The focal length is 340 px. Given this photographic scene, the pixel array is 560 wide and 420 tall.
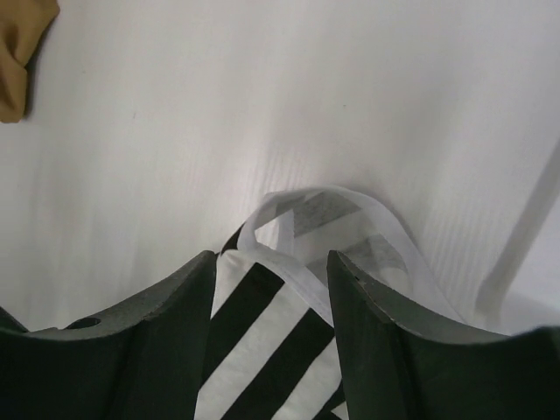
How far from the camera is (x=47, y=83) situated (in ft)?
1.181

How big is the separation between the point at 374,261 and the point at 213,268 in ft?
0.339

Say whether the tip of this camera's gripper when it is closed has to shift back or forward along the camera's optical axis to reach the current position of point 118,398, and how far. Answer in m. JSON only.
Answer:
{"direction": "back", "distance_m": 0.088}

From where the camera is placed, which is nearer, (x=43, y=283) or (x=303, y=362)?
(x=303, y=362)

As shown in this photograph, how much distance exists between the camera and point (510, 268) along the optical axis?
0.549 feet

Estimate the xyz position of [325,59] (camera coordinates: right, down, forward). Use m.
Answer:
(0.029, -0.095, 0.213)

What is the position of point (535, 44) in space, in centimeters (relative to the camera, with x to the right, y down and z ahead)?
(12.3, -8.1, 16.3)

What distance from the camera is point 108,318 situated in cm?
7.9

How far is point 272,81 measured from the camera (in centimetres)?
23.1

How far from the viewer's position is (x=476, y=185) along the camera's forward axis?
177mm

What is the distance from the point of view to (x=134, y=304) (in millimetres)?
90

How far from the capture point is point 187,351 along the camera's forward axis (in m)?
0.103

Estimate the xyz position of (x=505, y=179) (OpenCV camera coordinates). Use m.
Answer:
(0.114, -0.017, 0.171)

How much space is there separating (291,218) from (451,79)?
12.1 centimetres

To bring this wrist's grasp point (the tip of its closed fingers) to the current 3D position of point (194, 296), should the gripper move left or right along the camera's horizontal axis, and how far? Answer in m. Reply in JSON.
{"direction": "left", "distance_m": 0.024}

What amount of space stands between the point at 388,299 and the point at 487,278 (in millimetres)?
115

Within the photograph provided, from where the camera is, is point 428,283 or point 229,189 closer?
point 428,283

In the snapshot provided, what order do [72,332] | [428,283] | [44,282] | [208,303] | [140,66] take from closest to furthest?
[72,332] < [208,303] < [428,283] < [140,66] < [44,282]

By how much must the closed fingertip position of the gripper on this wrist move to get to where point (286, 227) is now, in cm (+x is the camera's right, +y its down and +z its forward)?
(0.8, -1.1, 8.0)

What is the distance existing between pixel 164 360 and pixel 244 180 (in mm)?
173

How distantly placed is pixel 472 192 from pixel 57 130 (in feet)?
1.263

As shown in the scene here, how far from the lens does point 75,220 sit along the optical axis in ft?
1.132

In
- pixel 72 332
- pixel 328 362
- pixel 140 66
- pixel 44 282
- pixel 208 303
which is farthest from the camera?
pixel 44 282

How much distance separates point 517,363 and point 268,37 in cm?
23.9

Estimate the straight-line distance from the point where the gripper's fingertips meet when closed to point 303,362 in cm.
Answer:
6.6

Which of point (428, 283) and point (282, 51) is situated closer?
point (428, 283)

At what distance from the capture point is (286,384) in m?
0.182
